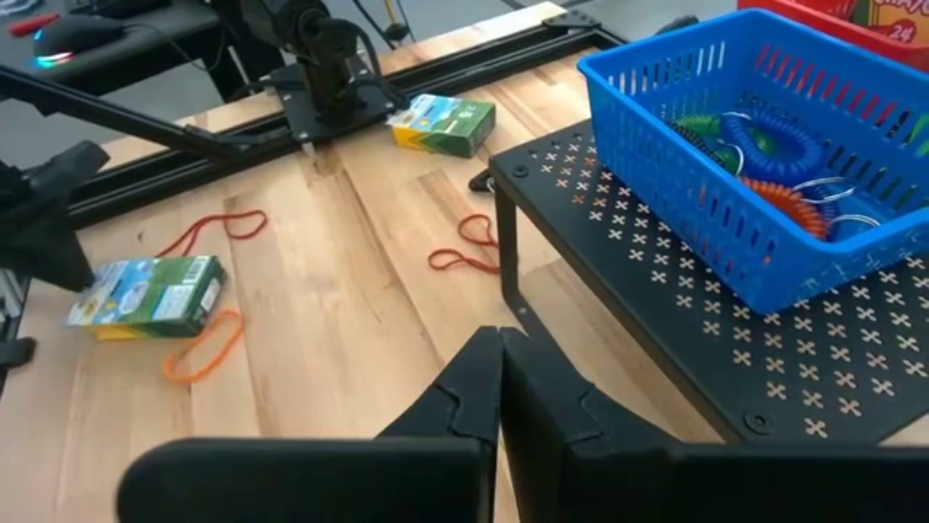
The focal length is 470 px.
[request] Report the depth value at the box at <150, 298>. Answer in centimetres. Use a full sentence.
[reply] From the lens, the box at <150, 298> is about 39.6 centimetres away.
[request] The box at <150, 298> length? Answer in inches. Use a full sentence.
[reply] The longest visible dimension of the box at <150, 298> is 4.5 inches.
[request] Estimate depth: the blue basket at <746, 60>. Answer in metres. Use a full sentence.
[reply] Relative to the camera, the blue basket at <746, 60> sits at a depth of 0.260 metres.
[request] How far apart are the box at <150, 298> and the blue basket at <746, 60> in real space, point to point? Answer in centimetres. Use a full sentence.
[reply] The vector from the box at <150, 298> to the blue basket at <746, 60> has a length of 46.7 centimetres.
